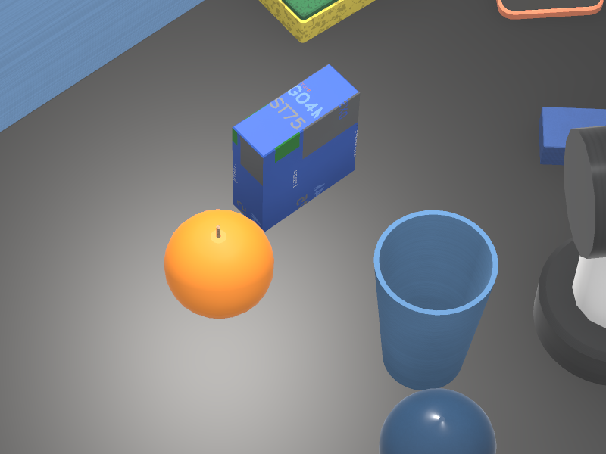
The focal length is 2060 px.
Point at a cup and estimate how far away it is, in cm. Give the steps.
Pixel: (432, 279)
Opposite edges: (378, 304), (489, 294)
Apparent size = sqrt((489 - 378)^2 + (304 - 294)^2) = 111 px
Physical size ≈ 6.5 cm
Depth = focal length * physical size / apparent size = 2060 * 6.5 / 111 = 120.6 cm
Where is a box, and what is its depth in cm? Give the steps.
Pixel: (295, 147)
Opposite edges: (233, 190), (359, 103)
Apparent size = sqrt((359 - 233)^2 + (190 - 103)^2) = 153 px
Physical size ≈ 9.7 cm
Depth = focal length * physical size / apparent size = 2060 * 9.7 / 153 = 130.6 cm
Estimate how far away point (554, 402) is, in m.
1.228
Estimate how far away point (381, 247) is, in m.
1.161
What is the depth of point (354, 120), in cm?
126.9
